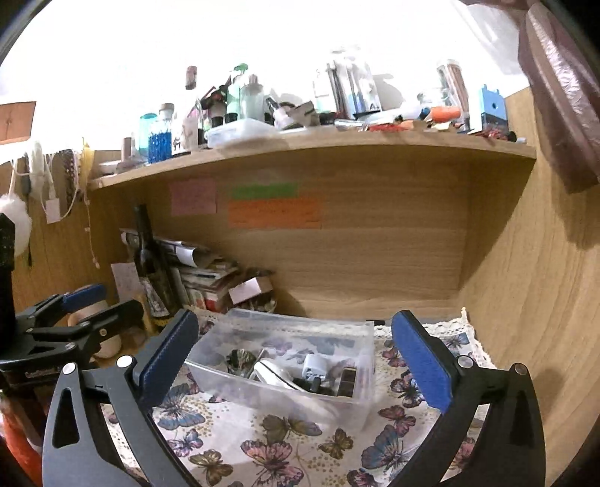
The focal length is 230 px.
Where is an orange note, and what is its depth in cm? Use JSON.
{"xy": [278, 212], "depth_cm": 47.6}
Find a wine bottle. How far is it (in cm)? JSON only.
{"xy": [150, 261], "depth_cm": 37.5}
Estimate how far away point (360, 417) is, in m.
0.21
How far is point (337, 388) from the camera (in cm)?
29.8
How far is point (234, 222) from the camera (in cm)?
50.6
